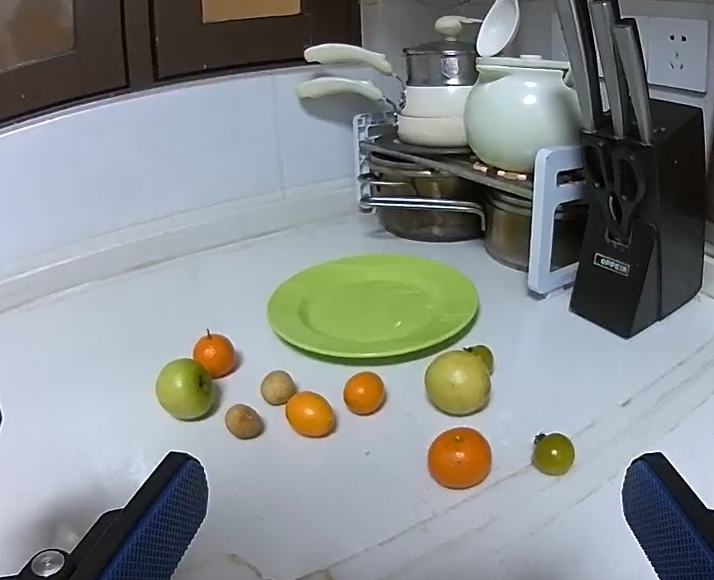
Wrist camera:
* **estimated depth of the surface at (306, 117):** 76 cm.
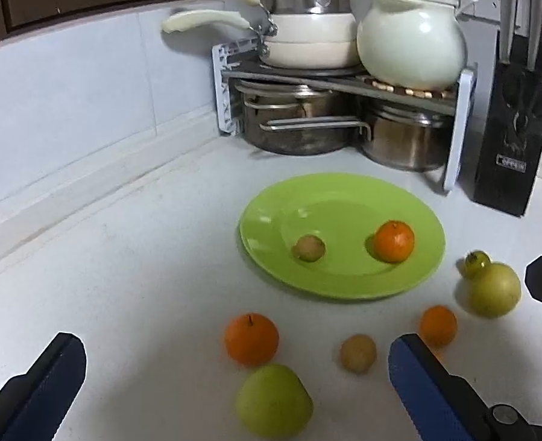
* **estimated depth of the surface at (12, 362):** 25 cm.
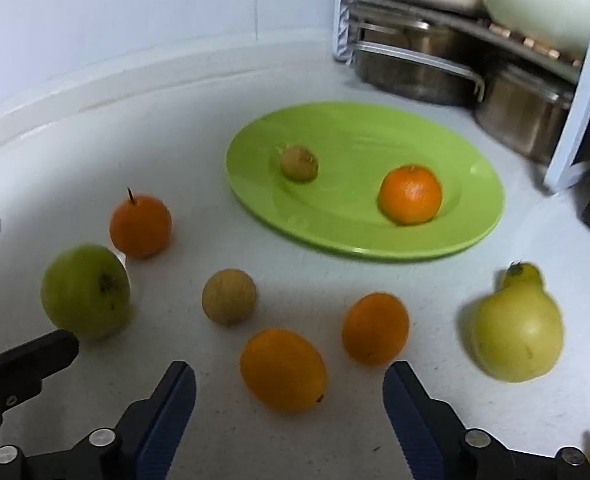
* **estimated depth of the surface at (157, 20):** 40 cm.
